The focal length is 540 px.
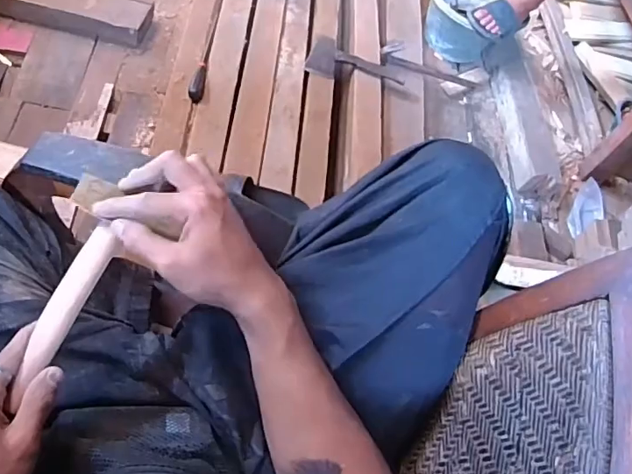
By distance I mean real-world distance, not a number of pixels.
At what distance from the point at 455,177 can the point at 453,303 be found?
108 mm

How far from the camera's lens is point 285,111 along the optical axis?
1211mm

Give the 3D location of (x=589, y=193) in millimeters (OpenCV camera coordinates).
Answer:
(866, -101, 1537)

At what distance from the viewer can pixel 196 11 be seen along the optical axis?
1.267m

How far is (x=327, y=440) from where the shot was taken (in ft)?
1.321

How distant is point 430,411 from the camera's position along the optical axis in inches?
18.95

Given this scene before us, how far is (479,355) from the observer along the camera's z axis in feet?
1.502

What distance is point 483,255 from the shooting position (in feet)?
1.554

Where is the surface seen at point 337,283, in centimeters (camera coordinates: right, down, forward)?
(1.9, 4.0, 46.4)

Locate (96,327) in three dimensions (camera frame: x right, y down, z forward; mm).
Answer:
(-209, 94, 492)

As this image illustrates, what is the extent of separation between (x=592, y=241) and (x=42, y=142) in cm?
127.2

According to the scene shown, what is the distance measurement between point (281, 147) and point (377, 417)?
80.3cm

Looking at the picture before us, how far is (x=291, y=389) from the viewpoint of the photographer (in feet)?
1.325

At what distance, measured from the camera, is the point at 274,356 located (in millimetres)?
406

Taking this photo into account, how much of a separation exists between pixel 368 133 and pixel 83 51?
0.787 metres

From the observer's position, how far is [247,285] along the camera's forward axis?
403 mm

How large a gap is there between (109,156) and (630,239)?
3.369 feet
